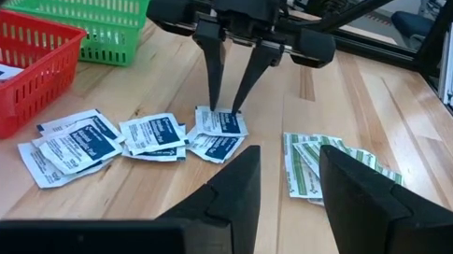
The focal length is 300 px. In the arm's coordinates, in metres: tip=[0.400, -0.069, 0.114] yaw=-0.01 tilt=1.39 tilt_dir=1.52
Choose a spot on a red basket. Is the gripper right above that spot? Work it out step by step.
Red basket: at (18, 40)
Going straight down, the gripper lands: below the image
Offset right in the image ≈ -0.238 m
Offset up in the image ≈ 0.194 m
Image right, in the arm's axes = (cos(yaw), sin(yaw)) = (cos(-0.01), sin(-0.01)) = (1.000, -0.010)
Image up, in the arm's axes = (-sin(yaw), cos(yaw)) = (0.010, 1.000)
Move = offset right * image right + offset up * image up = -0.238 * (1.000, -0.010) + 0.194 * (0.010, 1.000) = (-0.236, 0.196) m
New position = tip + move = (0.400, -0.069) + (-0.236, 0.196) = (0.164, 0.127) m
Length of the move = sqrt((-0.236)^2 + 0.196^2) = 0.307 m
Lined up (within 0.02 m)? 0.307 >= 0.02, so no
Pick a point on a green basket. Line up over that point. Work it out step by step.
Green basket: at (99, 8)
Going straight down, the gripper lands: below the image
Offset right in the image ≈ -0.219 m
Offset up in the image ≈ 0.319 m
Image right, in the arm's axes = (cos(yaw), sin(yaw)) = (cos(-0.01), sin(-0.01)) = (1.000, -0.010)
Image up, in the arm's axes = (-sin(yaw), cos(yaw)) = (0.010, 1.000)
Move = offset right * image right + offset up * image up = -0.219 * (1.000, -0.010) + 0.319 * (0.010, 1.000) = (-0.216, 0.321) m
New position = tip + move = (0.400, -0.069) + (-0.216, 0.321) = (0.184, 0.252) m
Length of the move = sqrt((-0.216)^2 + 0.321^2) = 0.387 m
Lined up before moving (within 0.02 m)? 0.387 >= 0.02, so no
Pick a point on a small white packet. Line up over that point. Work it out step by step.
Small white packet: at (219, 123)
Going straight down, the gripper lands: below the image
Offset right in the image ≈ -0.034 m
Offset up in the image ≈ 0.172 m
Image right, in the arm's axes = (cos(yaw), sin(yaw)) = (cos(-0.01), sin(-0.01)) = (1.000, -0.010)
Image up, in the arm's axes = (-sin(yaw), cos(yaw)) = (0.010, 1.000)
Move = offset right * image right + offset up * image up = -0.034 * (1.000, -0.010) + 0.172 * (0.010, 1.000) = (-0.032, 0.172) m
New position = tip + move = (0.400, -0.069) + (-0.032, 0.172) = (0.368, 0.103) m
Length of the move = sqrt((-0.032)^2 + 0.172^2) = 0.175 m
Lined up before moving (within 0.02 m)? 0.175 >= 0.02, so no
